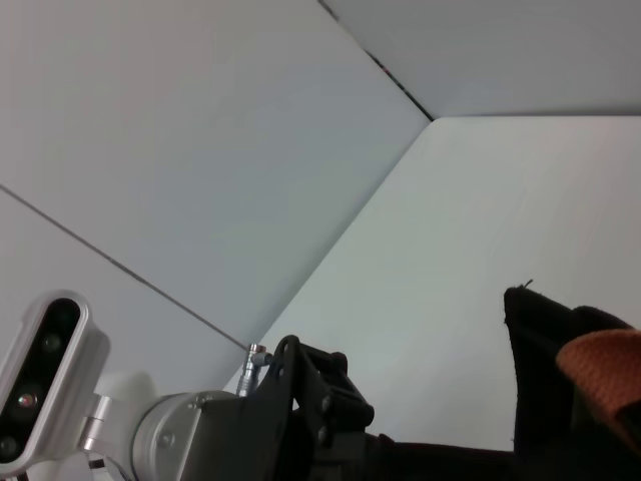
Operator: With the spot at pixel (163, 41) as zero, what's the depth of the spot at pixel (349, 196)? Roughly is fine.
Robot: It's 12 centimeters deeper.
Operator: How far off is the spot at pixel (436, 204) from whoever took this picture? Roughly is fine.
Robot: I'd say 68 centimeters.
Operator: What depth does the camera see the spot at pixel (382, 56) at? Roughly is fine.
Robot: About 80 centimeters from the camera.
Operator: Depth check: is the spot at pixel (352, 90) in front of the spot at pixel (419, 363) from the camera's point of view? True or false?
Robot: False.
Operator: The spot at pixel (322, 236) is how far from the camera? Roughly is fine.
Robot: Roughly 82 centimeters.
